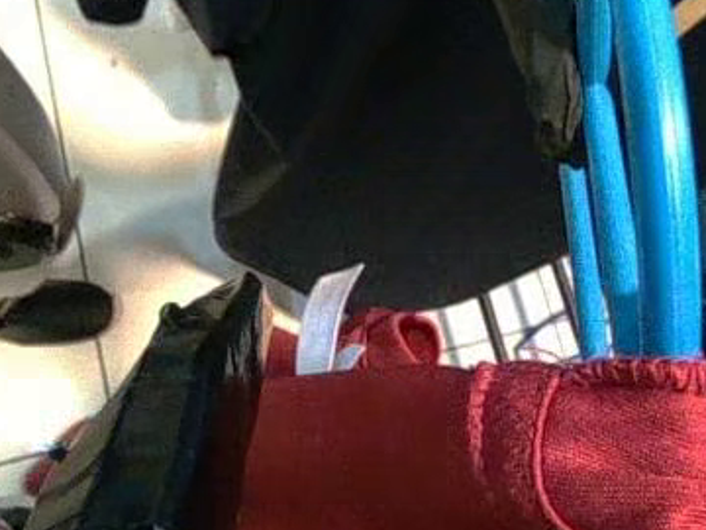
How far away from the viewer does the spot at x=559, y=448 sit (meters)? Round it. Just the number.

0.08

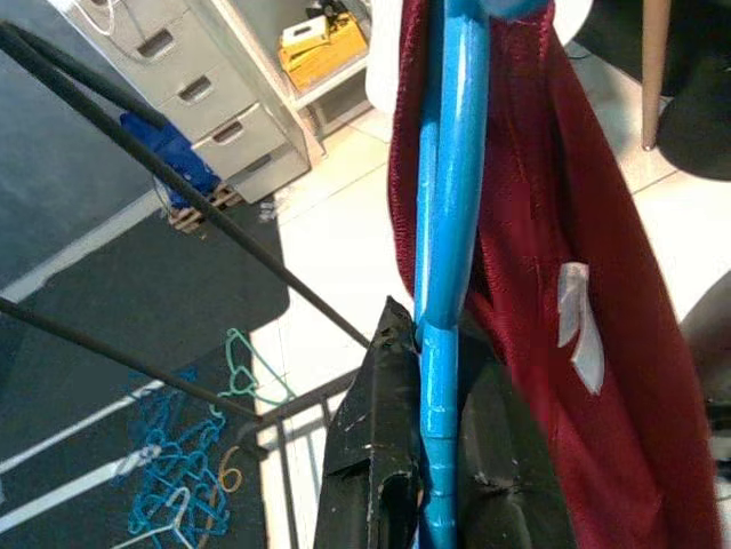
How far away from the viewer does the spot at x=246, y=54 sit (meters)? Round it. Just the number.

1.54

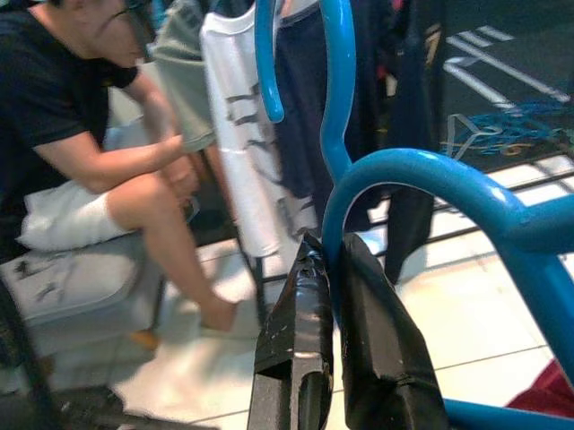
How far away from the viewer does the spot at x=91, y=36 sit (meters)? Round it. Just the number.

0.75

